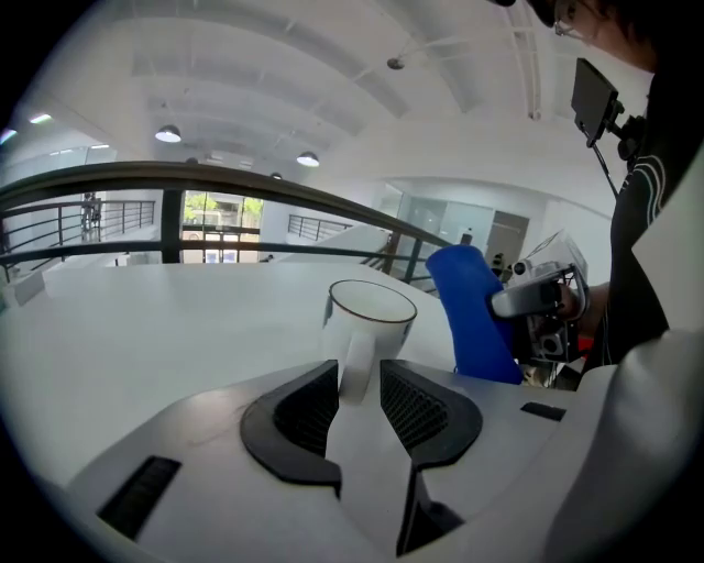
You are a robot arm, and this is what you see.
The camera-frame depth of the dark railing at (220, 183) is 0.4 m.
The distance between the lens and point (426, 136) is 2.7 m.
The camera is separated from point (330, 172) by 4.7 m.
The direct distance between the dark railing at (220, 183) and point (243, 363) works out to 0.6 m.
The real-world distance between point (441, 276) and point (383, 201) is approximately 5.0 m.
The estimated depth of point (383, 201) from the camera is 4.5 m.
